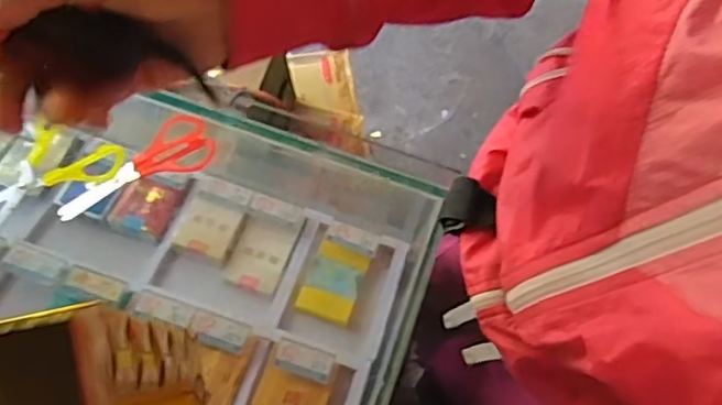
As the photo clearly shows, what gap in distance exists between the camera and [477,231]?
1.538 feet

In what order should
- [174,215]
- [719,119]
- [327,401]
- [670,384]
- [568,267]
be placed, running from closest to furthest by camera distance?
[719,119] → [670,384] → [568,267] → [327,401] → [174,215]

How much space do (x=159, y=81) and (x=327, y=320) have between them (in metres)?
0.408

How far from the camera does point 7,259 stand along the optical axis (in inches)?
25.62

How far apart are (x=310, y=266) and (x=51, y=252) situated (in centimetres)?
25.5

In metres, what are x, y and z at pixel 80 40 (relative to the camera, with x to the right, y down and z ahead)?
(-0.118, -0.069, 0.287)

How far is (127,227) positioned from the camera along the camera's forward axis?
69.1 centimetres

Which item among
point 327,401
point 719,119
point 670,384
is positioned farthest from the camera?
point 327,401

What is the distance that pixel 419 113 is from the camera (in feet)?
4.732

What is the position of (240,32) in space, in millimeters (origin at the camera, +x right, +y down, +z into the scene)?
(-56, -78, 313)

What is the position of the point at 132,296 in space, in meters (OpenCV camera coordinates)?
(-0.220, 0.090, 0.653)

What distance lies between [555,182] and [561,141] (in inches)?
0.71

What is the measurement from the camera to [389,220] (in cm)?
72.3

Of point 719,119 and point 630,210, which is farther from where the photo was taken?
point 630,210

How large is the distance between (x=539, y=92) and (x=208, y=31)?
0.204 metres

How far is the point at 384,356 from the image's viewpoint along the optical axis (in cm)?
67.6

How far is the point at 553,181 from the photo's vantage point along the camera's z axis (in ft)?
0.961

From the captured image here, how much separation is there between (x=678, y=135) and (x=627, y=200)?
0.033m

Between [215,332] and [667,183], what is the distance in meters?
0.492

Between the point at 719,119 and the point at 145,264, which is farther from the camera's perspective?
the point at 145,264

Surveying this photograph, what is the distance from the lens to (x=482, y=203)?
46.8 cm

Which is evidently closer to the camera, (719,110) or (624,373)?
(719,110)

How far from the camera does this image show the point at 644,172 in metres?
0.249
